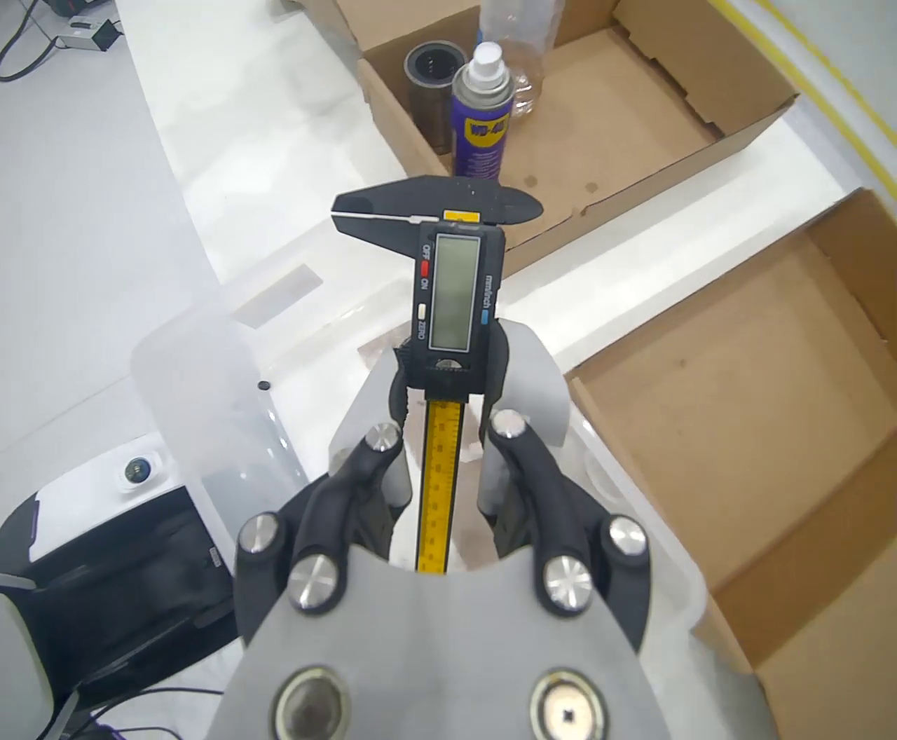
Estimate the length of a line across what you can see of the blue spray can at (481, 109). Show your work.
Actual span ~ 4.1 cm
Edges: (451, 109), (510, 110)
Span in pixels = sqrt((510 - 451)**2 + (110 - 109)**2) = 59 px
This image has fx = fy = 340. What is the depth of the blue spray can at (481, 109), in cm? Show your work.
Depth = focal length * actual span / span in pixels = 340 * 4.1 / 59 = 23.6 cm
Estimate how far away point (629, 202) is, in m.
0.281
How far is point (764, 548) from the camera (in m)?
0.246
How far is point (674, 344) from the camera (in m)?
0.280
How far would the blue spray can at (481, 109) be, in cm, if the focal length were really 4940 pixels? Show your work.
Depth = focal length * actual span / span in pixels = 4940 * 4.1 / 59 = 343.3 cm
